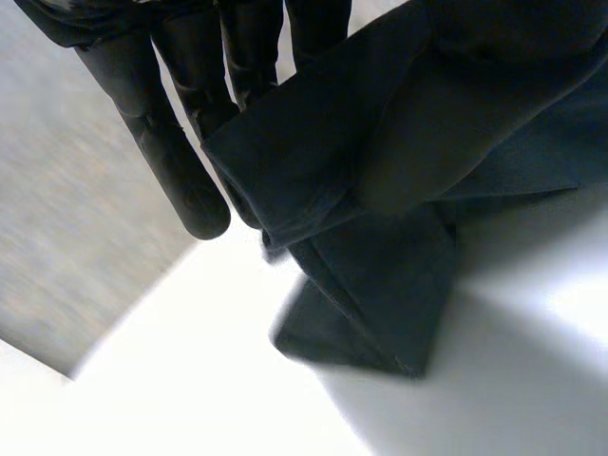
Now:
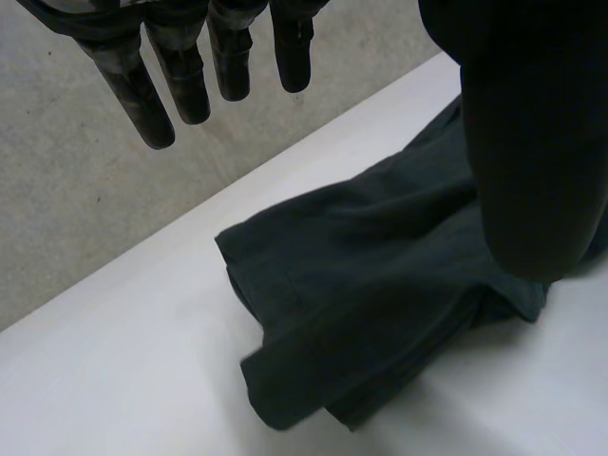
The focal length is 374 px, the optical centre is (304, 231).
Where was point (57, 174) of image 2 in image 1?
[132, 161]
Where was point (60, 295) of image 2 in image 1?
[161, 280]
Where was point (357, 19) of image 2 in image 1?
out of view
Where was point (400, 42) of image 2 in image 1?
out of view
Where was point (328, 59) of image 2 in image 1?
out of view
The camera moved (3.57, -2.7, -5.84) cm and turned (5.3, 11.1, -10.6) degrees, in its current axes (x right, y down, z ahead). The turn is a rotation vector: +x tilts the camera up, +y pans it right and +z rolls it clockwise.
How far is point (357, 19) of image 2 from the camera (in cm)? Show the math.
Same point in image 1: out of view, so can't triangulate
Depth by eye ~ 79.3 cm
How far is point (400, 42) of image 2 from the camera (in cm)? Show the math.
Same point in image 1: out of view, so can't triangulate
Depth by eye ~ 85.8 cm
